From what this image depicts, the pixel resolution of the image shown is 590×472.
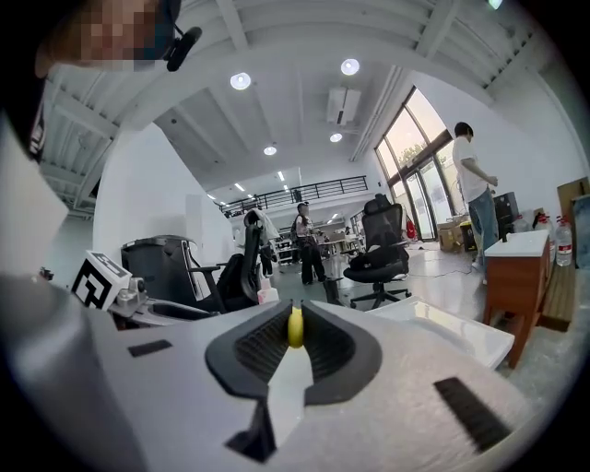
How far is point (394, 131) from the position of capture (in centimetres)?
348.6

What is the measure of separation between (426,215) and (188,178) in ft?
21.068

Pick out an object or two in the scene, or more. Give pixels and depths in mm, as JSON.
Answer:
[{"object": "yellow handle", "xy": [295, 329], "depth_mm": 94}]

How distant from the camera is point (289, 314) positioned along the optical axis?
10.0 cm

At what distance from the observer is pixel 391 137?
3744 millimetres

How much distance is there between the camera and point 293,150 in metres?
5.337

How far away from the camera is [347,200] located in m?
5.795

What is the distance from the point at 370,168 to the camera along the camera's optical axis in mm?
5387

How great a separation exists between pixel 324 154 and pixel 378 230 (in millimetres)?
5361

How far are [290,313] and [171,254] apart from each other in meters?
1.371

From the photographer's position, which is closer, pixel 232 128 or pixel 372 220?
pixel 372 220

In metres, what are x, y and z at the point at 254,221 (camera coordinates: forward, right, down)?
(1.224, -0.395, -0.084)

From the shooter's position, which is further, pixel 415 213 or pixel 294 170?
pixel 294 170

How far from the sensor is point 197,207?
194.8 cm

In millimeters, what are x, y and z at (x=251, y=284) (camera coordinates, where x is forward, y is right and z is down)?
(1024, -373, 424)

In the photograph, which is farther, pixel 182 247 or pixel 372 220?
pixel 372 220

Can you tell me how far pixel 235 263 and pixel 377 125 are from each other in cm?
575.3

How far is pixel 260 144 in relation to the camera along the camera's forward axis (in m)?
4.886
